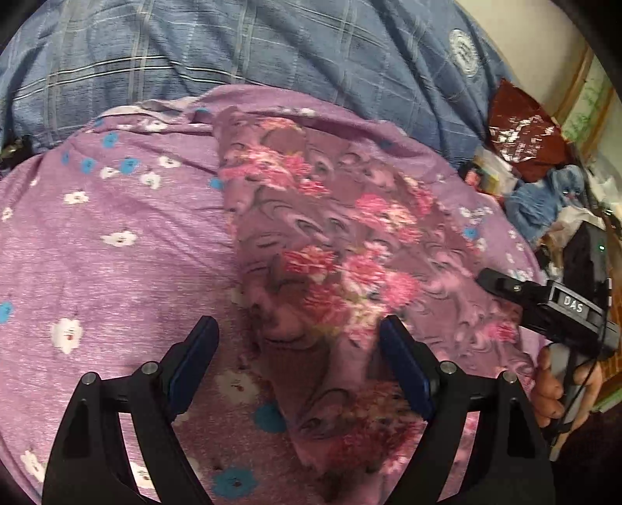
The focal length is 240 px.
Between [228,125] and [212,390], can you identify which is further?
[228,125]

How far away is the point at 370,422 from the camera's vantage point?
0.281 feet

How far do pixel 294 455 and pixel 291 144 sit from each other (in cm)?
20.7

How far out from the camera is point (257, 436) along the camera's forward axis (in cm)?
9.2

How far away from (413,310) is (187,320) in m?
0.129

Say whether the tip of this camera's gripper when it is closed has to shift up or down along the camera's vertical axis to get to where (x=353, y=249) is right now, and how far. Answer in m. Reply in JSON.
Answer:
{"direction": "up", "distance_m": 0.038}

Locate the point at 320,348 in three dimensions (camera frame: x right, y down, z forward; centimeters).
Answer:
(0.9, 4.1, 9.9)

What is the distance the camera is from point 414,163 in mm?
289

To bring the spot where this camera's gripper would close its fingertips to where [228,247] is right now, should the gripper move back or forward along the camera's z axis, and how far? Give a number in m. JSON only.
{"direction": "forward", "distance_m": 0.023}

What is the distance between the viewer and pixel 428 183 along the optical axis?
31.2 centimetres

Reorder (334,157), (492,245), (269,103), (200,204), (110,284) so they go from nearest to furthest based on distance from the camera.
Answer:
(110,284)
(200,204)
(334,157)
(269,103)
(492,245)

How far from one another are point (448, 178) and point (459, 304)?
13.52 inches

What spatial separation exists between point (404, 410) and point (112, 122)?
375 mm

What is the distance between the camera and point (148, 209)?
0.148 m

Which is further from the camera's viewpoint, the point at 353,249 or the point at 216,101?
the point at 216,101

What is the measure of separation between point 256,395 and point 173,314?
0.062 metres

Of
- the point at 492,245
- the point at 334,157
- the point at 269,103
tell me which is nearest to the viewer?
the point at 334,157

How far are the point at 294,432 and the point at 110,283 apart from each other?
12.9cm

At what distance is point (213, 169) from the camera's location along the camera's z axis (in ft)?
0.638

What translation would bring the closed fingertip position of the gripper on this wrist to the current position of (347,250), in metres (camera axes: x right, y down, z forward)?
(0.028, -0.037, 0.003)

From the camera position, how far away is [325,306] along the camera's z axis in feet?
0.362

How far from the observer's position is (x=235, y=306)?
0.133 metres

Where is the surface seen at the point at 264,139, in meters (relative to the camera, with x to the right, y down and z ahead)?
(-0.027, -0.088, 0.167)

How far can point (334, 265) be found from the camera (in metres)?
0.124

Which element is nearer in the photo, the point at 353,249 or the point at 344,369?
the point at 344,369

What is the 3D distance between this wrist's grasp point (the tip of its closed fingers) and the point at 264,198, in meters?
0.071

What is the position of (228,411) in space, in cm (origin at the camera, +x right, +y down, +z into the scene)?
(-3.5, 7.7, 9.5)
